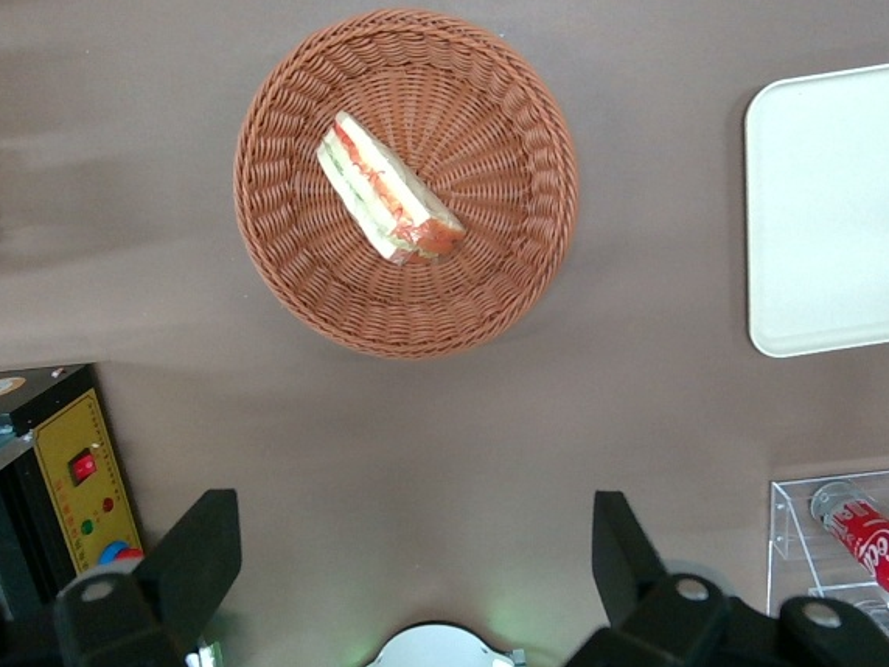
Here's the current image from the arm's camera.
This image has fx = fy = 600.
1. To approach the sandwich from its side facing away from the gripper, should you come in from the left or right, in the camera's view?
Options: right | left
left
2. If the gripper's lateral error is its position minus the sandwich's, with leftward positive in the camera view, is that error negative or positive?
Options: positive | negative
negative
